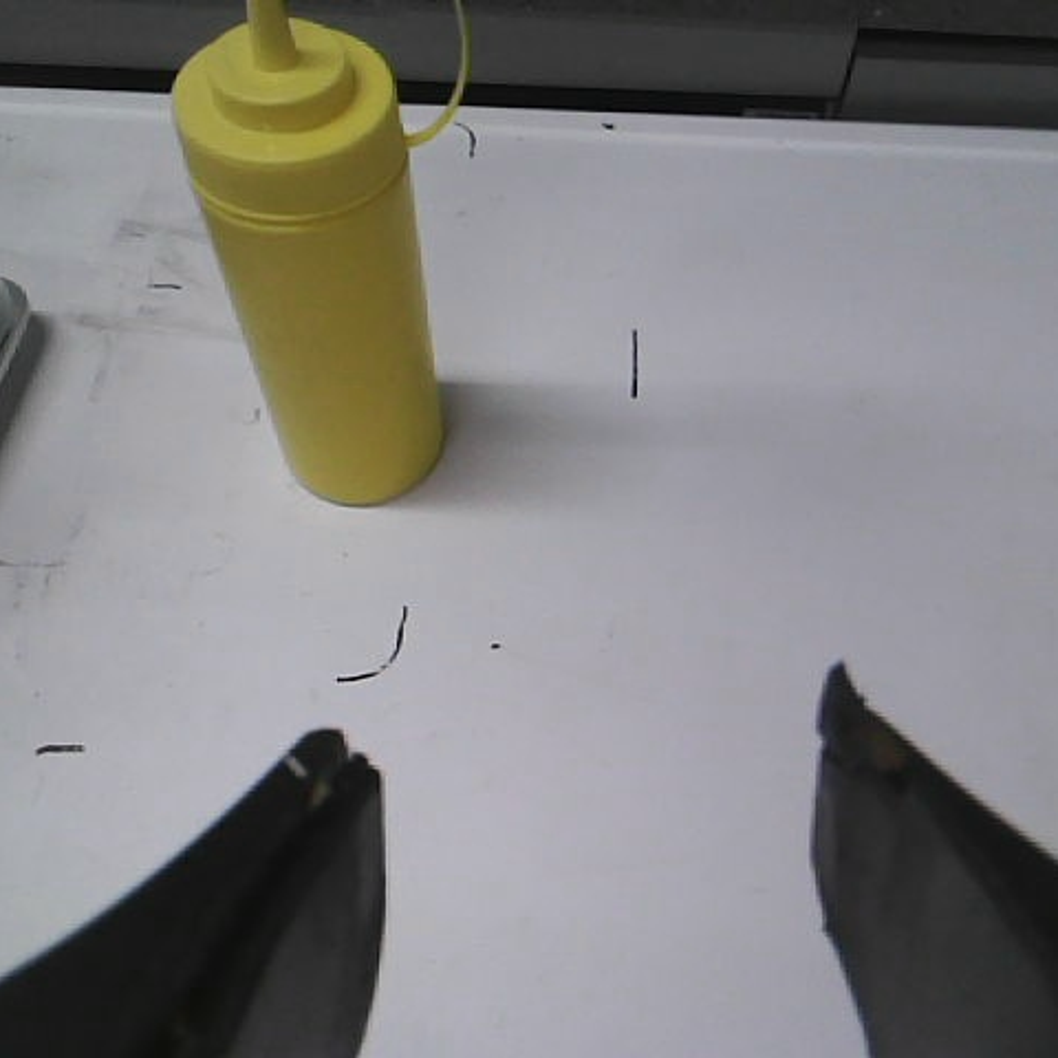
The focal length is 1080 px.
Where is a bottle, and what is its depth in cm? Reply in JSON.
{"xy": [285, 109], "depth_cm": 28.2}
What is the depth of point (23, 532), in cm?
40.5
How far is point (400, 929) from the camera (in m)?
0.33
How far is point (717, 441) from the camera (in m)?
0.44
